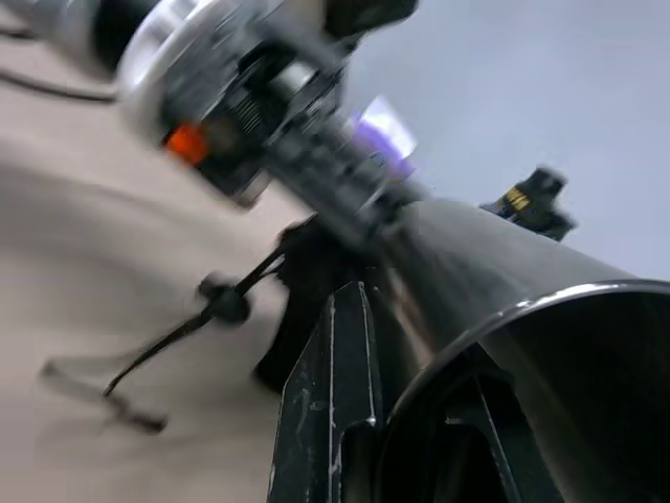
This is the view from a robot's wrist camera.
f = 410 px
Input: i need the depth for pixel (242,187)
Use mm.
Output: 153 mm.
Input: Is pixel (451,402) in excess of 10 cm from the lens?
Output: No.
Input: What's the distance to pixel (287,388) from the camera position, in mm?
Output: 65 mm.
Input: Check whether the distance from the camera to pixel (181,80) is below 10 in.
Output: Yes.
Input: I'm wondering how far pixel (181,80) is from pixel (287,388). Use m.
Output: 0.115 m.
